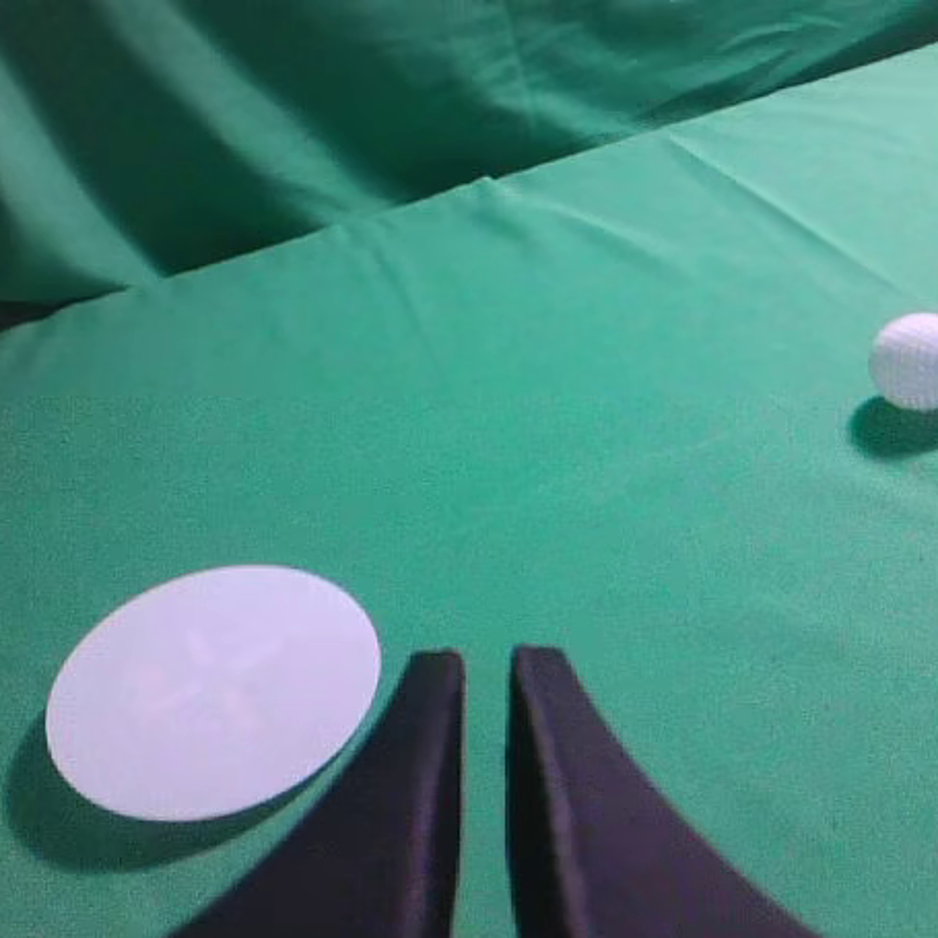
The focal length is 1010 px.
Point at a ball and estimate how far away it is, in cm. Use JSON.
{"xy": [922, 355], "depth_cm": 39.9}
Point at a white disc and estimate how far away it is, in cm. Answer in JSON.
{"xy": [221, 685], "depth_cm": 36.6}
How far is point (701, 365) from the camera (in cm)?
48.1
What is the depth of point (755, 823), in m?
0.292
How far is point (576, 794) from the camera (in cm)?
8.5
